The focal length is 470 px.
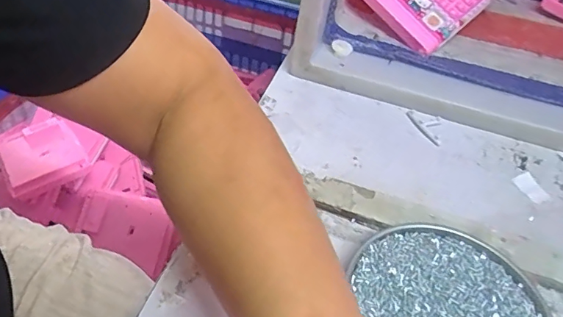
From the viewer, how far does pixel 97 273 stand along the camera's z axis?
0.406 metres

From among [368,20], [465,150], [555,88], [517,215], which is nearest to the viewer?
[517,215]

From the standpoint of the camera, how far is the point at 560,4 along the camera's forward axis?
0.620 metres

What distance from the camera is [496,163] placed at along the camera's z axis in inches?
18.13

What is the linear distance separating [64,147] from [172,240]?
0.837ft

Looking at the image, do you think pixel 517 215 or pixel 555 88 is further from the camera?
pixel 555 88

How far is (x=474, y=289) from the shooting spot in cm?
35.0

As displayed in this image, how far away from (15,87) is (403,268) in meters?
0.284

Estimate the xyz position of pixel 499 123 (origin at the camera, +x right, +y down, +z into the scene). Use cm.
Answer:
(21.3, -3.5, 48.2)

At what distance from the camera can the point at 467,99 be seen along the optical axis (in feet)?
1.604

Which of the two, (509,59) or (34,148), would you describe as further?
(34,148)

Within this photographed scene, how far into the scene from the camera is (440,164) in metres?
0.450

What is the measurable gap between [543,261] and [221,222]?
28.8 cm

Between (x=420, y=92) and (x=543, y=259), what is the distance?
189 millimetres

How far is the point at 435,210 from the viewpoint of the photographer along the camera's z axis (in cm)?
41.1

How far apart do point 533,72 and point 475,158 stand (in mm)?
158

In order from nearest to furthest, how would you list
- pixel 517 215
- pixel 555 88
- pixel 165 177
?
1. pixel 165 177
2. pixel 517 215
3. pixel 555 88

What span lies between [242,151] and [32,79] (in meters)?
0.115

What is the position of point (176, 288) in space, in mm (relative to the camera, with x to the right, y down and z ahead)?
(-77, 95, 342)

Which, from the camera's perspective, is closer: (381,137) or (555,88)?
(381,137)

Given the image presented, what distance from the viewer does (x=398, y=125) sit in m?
0.485

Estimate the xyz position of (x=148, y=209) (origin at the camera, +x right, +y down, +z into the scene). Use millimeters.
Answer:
(-225, 85, 774)

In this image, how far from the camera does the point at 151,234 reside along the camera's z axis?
30.31 inches
